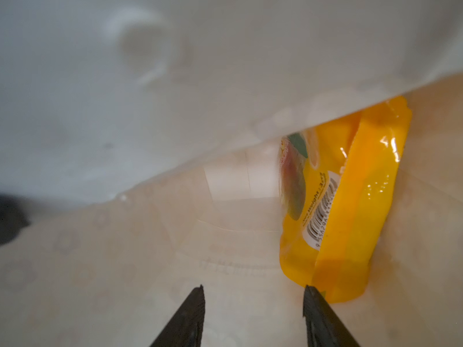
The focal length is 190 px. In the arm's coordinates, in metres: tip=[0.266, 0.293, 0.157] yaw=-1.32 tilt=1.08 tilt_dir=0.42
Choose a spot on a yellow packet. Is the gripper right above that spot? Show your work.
Yellow packet: at (325, 204)
Where the gripper would land: (290, 312)
Offset right in the picture ~ 0.047 m
Offset up in the picture ~ 0.060 m
Picture right, in the arm's axes = (cos(yaw), sin(yaw)) = (cos(-1.32), sin(-1.32)) = (0.248, -0.969)
Picture up, in the arm's axes = (-sin(yaw), cos(yaw)) = (0.969, 0.248)
Move = offset right * picture right + offset up * picture up = 0.047 * (0.248, -0.969) + 0.060 * (0.969, 0.248) = (0.070, -0.031) m
Target = tip + move = (0.266, 0.293) + (0.070, -0.031) = (0.336, 0.262) m
Distance to move = sqrt(0.070**2 + (-0.031)**2) = 0.077 m
Lined up (within 0.02 m)? 0.077 >= 0.02, so no
